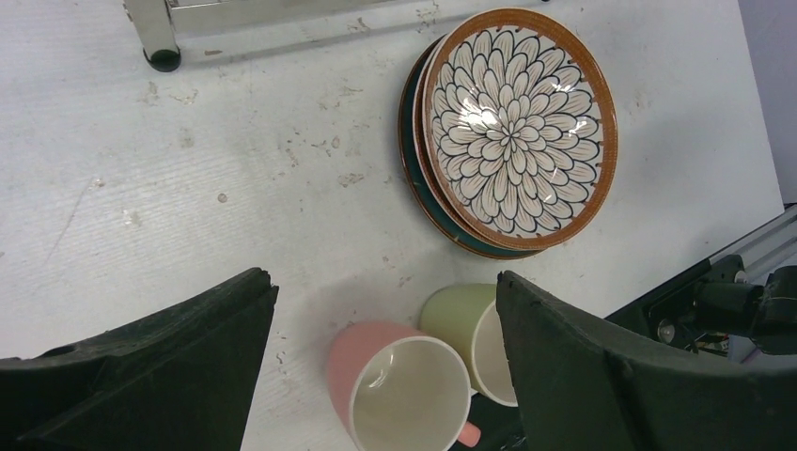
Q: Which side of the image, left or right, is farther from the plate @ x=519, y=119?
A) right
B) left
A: B)
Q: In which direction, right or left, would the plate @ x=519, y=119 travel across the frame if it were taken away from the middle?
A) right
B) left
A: A)
